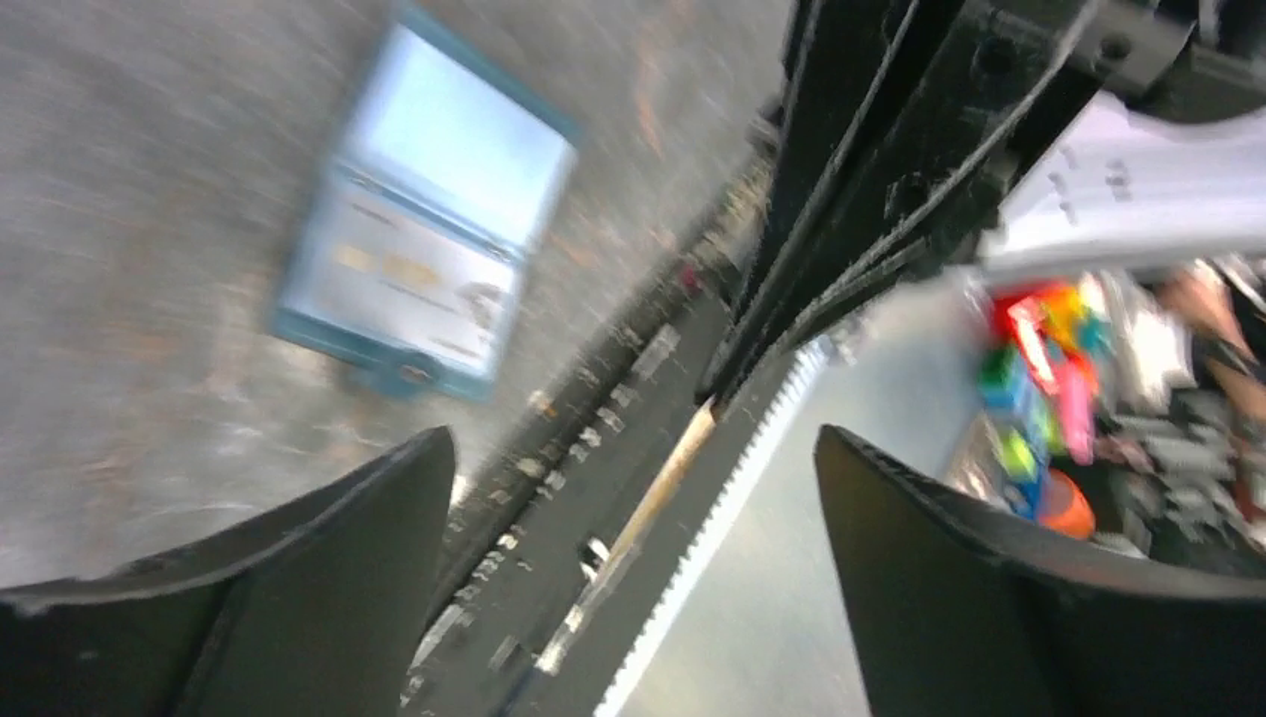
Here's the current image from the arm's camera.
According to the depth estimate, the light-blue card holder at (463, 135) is 0.301 metres from the camera.
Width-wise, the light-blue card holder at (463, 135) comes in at 0.104 metres.
